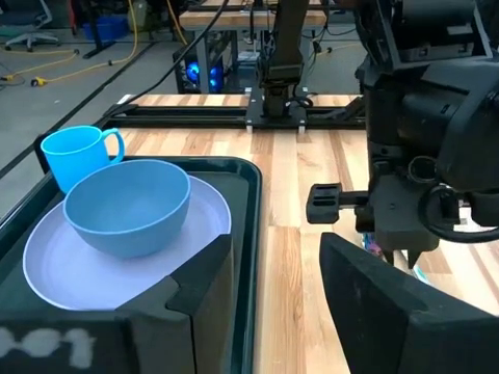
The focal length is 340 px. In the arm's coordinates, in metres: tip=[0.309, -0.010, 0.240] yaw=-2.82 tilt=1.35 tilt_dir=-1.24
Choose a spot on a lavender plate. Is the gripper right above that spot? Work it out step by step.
Lavender plate: at (82, 279)
Going straight down, the gripper lands: below the picture
Gap right in the picture ~ -0.204 m
Gap up in the picture ~ 0.180 m
Picture right, in the arm's axes = (cos(yaw), sin(yaw)) = (cos(-2.82), sin(-2.82)) = (-0.949, -0.316)
Picture up, in the arm's axes = (-sin(yaw), cos(yaw)) = (0.316, -0.949)
Move = gap right * picture right + gap up * picture up = -0.204 * (-0.949, -0.316) + 0.180 * (0.316, -0.949) = (0.250, -0.106) m
Goal = tip + move = (0.309, -0.010) + (0.250, -0.106) = (0.559, -0.116) m
Length of the move = sqrt(0.250**2 + (-0.106)**2) = 0.272 m
Lined up (within 0.02 m)? 0.272 >= 0.02, so no
